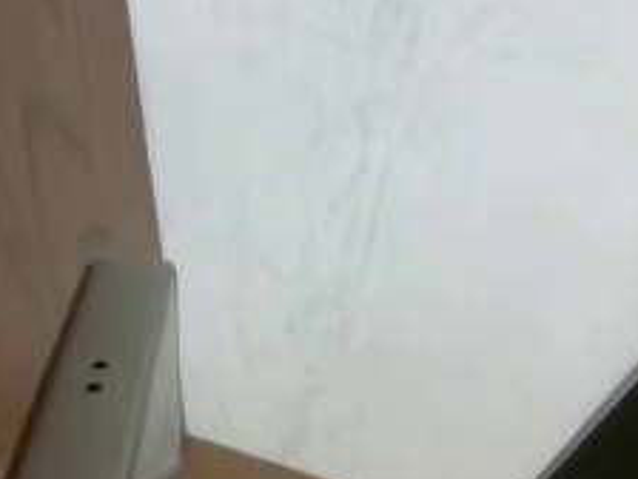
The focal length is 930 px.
[request] From the viewpoint of this shot, is the surface at (x=348, y=69) under 100 cm away?
A) No B) Yes
[reply] B
[request] Can you tell me which is farther away, the surface at (x=385, y=349) or the surface at (x=232, y=152)?
A) the surface at (x=385, y=349) B) the surface at (x=232, y=152)
[reply] A
[request] Where along the depth axis is the surface at (x=317, y=118), counting from the camera?
A) 13.7 cm B) 27.3 cm C) 54.4 cm D) 6.9 cm
[reply] C
[request] Camera distance of the surface at (x=197, y=104)?
A) 56.8 cm B) 79.5 cm
[reply] A
[request] Please compute the straight-line distance between the surface at (x=619, y=286) and the surface at (x=232, y=152).
A) 49.5 cm B) 25.2 cm
[reply] B
[request] What's the depth to the surface at (x=619, y=286)?
A) 83.6 cm B) 58.3 cm
[reply] B
